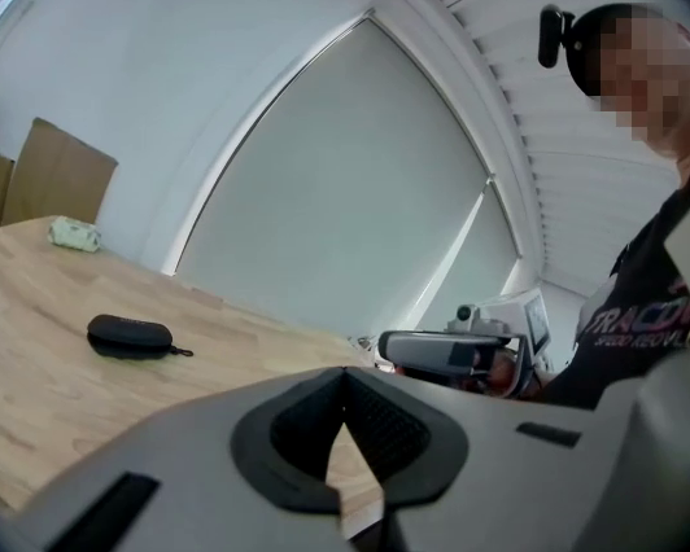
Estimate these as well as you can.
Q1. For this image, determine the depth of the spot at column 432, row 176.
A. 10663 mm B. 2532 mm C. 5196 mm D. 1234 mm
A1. D.

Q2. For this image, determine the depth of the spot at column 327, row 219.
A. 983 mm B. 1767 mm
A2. A.

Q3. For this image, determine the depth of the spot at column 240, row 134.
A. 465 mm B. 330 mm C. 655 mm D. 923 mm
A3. C.

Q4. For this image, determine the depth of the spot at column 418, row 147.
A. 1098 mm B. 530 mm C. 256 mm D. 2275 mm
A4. A.

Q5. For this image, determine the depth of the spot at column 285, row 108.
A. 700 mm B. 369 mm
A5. A.

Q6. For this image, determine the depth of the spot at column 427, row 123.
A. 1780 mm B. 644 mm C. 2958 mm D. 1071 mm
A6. D.

